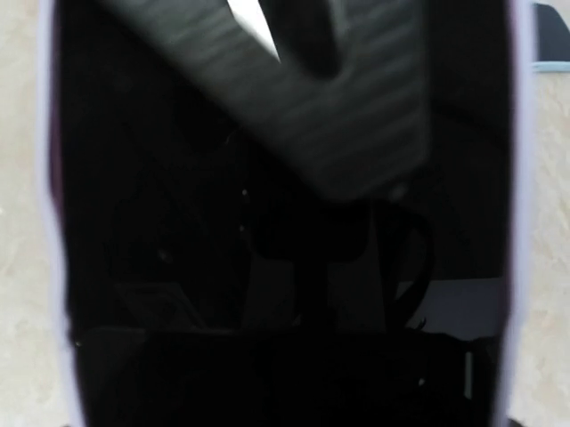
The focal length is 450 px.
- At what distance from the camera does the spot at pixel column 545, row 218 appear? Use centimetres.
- The depth is 29.3 centimetres.
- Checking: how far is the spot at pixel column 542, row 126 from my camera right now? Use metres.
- Roughly 0.327 metres.
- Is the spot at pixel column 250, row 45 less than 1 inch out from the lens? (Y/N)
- N.
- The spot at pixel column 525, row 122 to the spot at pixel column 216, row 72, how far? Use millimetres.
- About 338 millimetres.
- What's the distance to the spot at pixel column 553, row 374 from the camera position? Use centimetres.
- I'd estimate 25.0 centimetres.
